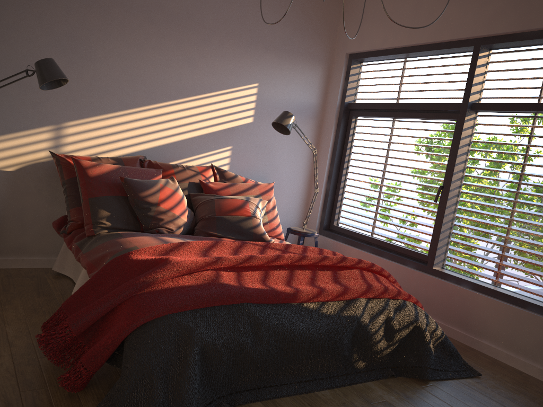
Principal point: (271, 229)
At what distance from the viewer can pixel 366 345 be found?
276 centimetres

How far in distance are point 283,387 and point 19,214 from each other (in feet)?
8.52

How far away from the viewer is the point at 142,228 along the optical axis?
11.4 feet

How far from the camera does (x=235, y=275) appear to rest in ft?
8.37

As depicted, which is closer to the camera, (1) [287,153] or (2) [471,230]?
(2) [471,230]

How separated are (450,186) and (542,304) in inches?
44.7

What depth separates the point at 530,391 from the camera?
2.96 m

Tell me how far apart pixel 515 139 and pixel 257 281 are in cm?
236

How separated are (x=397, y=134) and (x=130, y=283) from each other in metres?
3.16

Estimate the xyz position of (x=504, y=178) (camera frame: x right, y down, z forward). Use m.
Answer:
(1.79, -0.39, 3.62)

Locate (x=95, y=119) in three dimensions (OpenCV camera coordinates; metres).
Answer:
(-1.46, -0.91, 3.88)

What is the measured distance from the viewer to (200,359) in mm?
2118

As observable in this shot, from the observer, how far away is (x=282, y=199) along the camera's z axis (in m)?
5.09

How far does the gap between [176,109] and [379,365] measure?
2793 millimetres

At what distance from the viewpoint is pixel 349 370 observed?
2734mm

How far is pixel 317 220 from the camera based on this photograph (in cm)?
518

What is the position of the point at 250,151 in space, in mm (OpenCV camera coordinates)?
(-212, -784, 4747)

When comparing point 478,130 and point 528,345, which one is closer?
point 528,345

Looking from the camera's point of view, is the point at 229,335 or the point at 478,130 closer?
the point at 229,335

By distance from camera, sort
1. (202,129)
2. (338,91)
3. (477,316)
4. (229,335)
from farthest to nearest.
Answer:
1. (338,91)
2. (202,129)
3. (477,316)
4. (229,335)

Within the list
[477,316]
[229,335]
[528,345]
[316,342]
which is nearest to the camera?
[229,335]

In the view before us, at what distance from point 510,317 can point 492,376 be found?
50 cm

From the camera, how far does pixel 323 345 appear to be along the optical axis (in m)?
2.53
